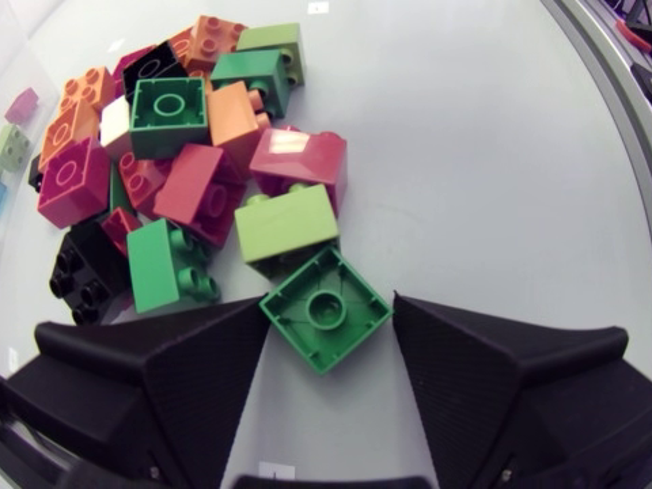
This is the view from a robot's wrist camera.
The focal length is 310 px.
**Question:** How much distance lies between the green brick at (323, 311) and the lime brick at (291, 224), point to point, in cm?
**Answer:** Looks like 3.0 centimetres.

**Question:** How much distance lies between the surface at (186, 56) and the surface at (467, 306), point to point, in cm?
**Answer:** Looks like 18.4 centimetres.

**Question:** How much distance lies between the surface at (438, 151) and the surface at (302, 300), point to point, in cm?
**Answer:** Looks like 9.4 centimetres.

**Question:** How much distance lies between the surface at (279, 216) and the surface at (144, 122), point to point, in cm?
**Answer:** Looks like 7.1 centimetres.

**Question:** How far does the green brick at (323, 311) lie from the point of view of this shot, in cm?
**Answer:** I'd say 10.0 centimetres.

